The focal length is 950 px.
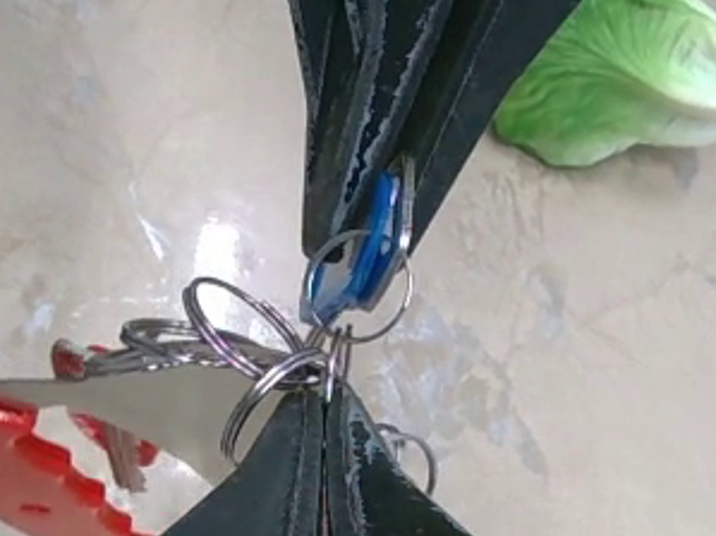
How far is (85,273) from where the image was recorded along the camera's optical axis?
18.00 inches

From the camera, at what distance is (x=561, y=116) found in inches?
22.24

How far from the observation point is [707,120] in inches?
22.59

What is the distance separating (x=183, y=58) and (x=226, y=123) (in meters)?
0.047

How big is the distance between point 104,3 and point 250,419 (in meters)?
0.434

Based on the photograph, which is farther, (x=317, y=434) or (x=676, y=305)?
(x=676, y=305)

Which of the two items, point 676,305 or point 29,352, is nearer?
point 29,352

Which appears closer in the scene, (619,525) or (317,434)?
(317,434)

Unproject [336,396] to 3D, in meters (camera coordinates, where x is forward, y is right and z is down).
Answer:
(0.141, -0.003, 0.019)

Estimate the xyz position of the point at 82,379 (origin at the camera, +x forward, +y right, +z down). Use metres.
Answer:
(0.157, -0.046, 0.019)

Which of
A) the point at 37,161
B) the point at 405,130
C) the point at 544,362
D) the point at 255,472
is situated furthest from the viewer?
the point at 544,362

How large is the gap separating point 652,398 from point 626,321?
0.048 metres

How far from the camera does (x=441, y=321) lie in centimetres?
51.6

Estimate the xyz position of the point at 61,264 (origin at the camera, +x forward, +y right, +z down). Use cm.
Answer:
(45.6, -14.5, -0.2)

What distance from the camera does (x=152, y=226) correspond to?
48.1 centimetres

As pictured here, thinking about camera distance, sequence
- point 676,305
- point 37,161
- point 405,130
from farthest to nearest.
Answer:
point 676,305 > point 37,161 > point 405,130

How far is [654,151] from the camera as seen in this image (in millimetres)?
632

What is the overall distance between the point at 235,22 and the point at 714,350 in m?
0.349

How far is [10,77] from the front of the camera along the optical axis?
1.610 feet

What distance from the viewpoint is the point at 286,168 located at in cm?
52.5

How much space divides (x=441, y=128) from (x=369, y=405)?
34.3 cm

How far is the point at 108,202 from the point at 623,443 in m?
0.308

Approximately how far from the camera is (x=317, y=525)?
9.4 centimetres
